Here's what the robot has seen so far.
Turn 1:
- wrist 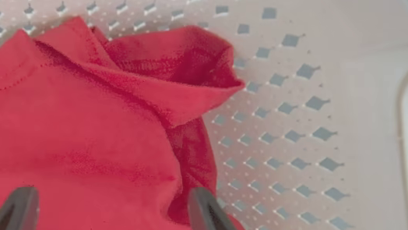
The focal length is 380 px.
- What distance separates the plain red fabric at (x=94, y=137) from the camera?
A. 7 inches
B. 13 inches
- A
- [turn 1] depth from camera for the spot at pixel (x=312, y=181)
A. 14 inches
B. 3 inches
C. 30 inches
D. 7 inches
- D
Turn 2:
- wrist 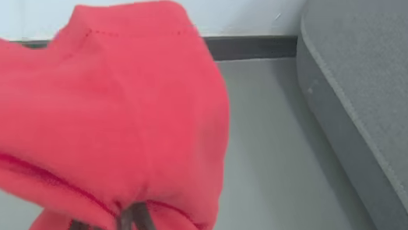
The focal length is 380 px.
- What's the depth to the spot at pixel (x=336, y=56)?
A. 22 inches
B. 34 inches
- A
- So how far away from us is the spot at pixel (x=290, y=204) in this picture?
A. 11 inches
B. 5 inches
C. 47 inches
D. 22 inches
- D
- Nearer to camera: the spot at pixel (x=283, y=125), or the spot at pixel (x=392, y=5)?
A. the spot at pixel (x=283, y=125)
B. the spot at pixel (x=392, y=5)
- B
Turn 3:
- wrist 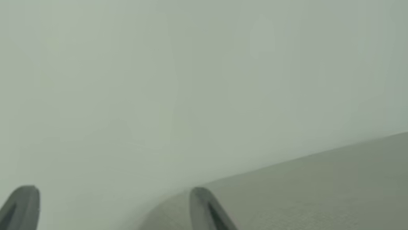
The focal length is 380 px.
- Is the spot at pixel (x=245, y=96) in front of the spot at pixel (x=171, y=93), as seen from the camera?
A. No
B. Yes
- A
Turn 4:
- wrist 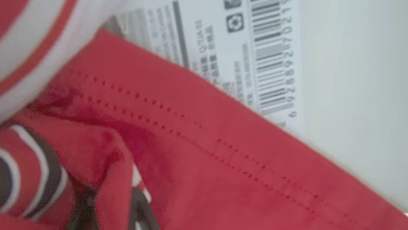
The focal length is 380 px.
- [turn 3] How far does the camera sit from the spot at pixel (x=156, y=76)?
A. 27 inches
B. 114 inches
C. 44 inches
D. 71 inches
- A
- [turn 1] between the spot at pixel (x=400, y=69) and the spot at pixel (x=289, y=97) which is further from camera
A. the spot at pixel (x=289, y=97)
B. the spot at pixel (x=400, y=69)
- A
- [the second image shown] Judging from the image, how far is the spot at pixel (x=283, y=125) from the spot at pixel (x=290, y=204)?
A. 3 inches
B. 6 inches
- B
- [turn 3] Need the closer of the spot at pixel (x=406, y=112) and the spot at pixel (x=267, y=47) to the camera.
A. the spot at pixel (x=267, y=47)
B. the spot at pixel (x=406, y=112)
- A
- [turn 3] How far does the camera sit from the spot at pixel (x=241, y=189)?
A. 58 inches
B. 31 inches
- B
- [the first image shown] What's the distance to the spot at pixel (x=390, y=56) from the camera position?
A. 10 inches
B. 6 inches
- B
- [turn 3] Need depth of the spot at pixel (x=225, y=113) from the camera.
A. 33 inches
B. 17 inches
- A
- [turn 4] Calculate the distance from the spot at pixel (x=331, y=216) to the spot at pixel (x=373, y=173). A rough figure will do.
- 1 inch.
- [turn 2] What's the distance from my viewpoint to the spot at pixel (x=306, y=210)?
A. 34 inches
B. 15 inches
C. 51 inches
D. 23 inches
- D
